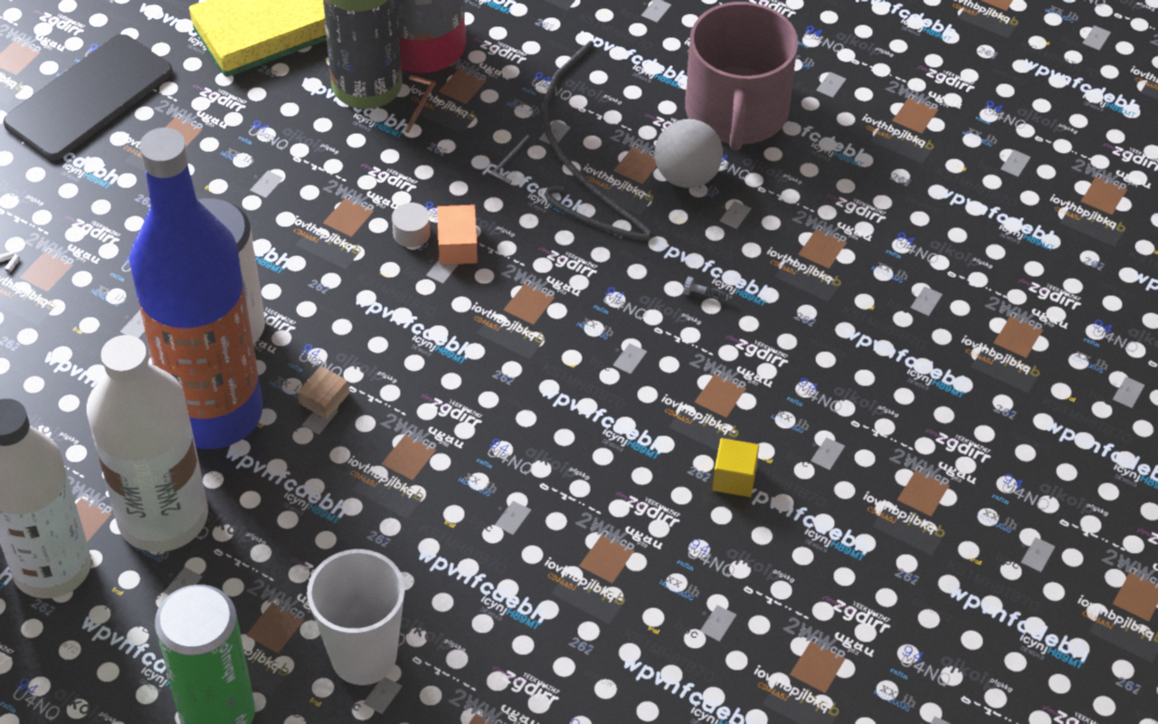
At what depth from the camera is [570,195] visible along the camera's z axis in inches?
74.27

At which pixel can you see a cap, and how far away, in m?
(411, 224), 1.837 m

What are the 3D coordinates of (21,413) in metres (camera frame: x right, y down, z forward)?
(-0.374, 0.034, 1.516)

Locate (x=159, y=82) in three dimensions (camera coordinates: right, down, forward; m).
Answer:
(-0.362, -0.241, 1.953)

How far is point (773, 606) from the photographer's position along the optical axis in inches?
64.96

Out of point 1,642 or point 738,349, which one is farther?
point 738,349

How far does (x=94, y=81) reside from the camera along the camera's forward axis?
6.384ft

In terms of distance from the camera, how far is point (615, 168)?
190.6 centimetres

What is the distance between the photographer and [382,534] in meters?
1.683

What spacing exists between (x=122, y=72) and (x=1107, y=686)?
970 mm

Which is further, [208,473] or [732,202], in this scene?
[732,202]

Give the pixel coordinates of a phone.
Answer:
(87, 97)

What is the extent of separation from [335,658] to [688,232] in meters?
0.497

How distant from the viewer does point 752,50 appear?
1.954 meters

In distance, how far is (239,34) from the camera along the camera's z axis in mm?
1958

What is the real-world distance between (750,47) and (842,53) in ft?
0.304

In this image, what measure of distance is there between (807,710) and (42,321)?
680mm

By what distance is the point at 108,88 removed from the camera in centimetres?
194.2

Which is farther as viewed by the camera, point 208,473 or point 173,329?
point 208,473
